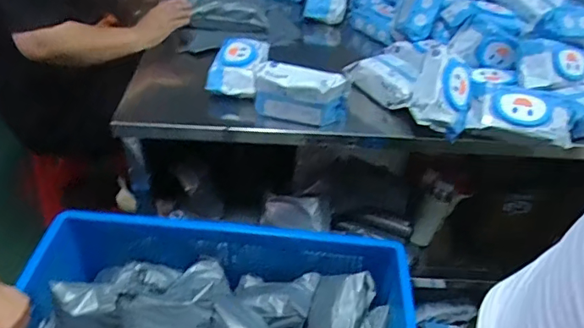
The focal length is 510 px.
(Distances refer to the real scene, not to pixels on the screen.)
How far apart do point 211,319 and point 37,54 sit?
647 millimetres

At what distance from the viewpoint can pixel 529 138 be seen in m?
0.998

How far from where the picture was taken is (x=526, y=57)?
1037 mm

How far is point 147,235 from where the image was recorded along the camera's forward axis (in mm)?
1145

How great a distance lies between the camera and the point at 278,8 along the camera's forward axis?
1.392 meters

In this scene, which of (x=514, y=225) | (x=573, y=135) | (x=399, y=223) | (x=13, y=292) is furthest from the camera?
(x=514, y=225)

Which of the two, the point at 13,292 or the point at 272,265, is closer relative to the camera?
the point at 13,292

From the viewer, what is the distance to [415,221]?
4.537 feet

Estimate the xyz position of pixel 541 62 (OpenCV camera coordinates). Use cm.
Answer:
(50.0, -20.3, 102.5)

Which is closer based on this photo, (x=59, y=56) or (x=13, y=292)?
(x=13, y=292)

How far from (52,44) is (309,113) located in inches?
21.45

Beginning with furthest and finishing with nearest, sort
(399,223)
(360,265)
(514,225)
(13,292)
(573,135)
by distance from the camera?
1. (514,225)
2. (399,223)
3. (360,265)
4. (573,135)
5. (13,292)

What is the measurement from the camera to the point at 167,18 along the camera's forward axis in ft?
3.688

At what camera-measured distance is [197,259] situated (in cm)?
116.0

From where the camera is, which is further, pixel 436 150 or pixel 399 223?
pixel 399 223

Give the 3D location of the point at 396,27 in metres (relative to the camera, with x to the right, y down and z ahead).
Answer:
(0.252, -0.330, 1.229)

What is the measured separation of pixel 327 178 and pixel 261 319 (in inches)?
17.37

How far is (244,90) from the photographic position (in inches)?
40.48

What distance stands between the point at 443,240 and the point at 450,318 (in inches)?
11.04

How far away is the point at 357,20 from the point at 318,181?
16.74 inches

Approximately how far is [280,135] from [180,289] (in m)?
0.432

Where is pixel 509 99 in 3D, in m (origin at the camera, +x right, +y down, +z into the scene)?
(0.423, -0.126, 0.995)

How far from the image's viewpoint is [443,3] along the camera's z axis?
1191 mm
